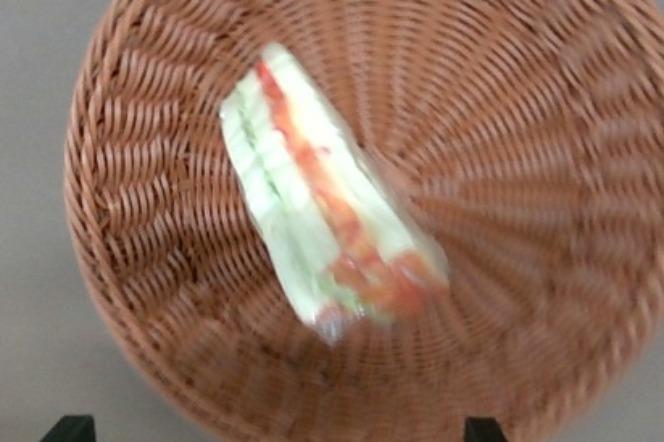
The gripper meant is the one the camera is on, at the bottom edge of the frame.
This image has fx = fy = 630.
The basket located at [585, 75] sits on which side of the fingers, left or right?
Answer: Right.
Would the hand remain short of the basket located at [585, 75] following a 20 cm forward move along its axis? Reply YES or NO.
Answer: NO.
